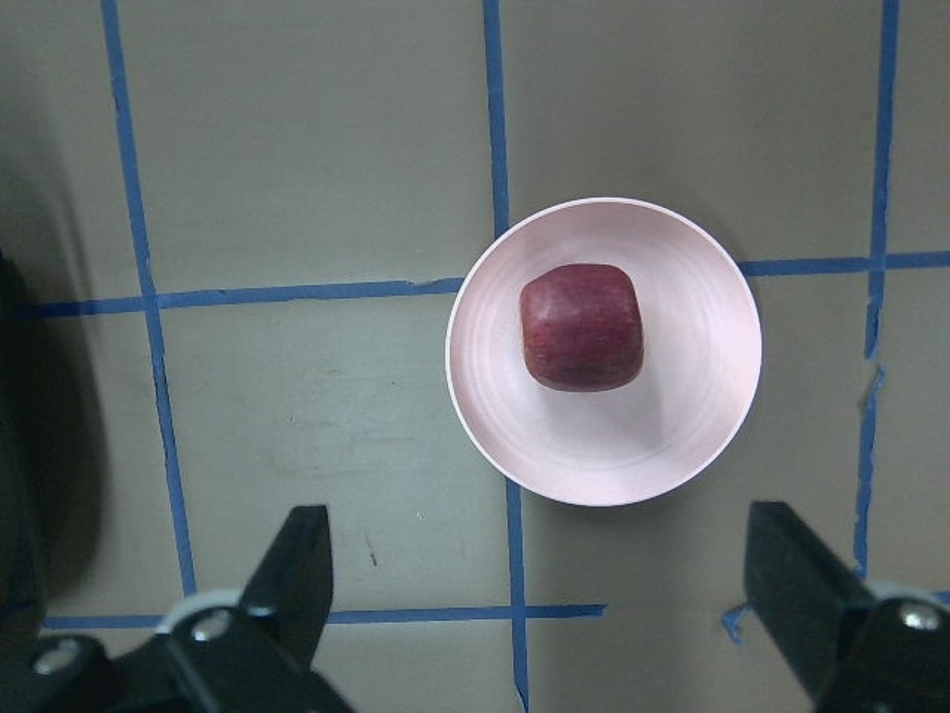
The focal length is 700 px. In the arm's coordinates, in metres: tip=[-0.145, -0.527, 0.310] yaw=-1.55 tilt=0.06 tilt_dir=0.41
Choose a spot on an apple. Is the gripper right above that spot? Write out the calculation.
Apple: pixel (581, 329)
Where the gripper would land: (526, 357)
Error right in the image ≈ 0.029 m
Error up in the image ≈ 0.017 m
Image right, in the arm's axes = (cos(yaw), sin(yaw)) = (cos(-1.55), sin(-1.55)) = (0.021, -1.000)
Image up, in the arm's axes = (-sin(yaw), cos(yaw)) = (1.000, 0.021)
Move = error right × image right + error up × image up = 0.029 × (0.021, -1.000) + 0.017 × (1.000, 0.021) = (0.018, -0.029) m
New position = tip + move = (-0.145, -0.527) + (0.018, -0.029) = (-0.127, -0.556) m
Length of the move = √(0.018² + (-0.029)²) = 0.034 m
Lined up (within 0.02 m)? 0.034 ≥ 0.02, so no
